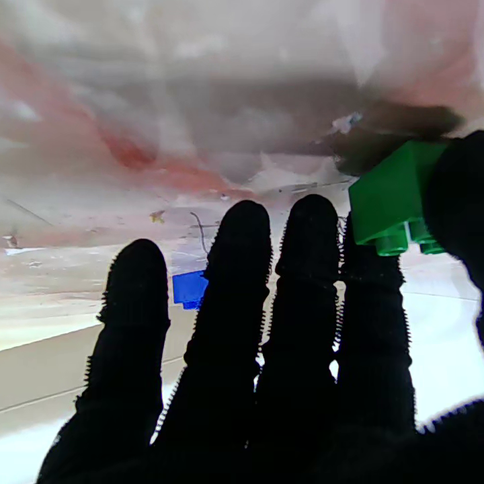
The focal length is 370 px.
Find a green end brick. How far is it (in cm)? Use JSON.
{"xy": [386, 192], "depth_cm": 9.8}
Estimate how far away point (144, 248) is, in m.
0.118
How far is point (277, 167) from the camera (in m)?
0.104
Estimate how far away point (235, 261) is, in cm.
11.0
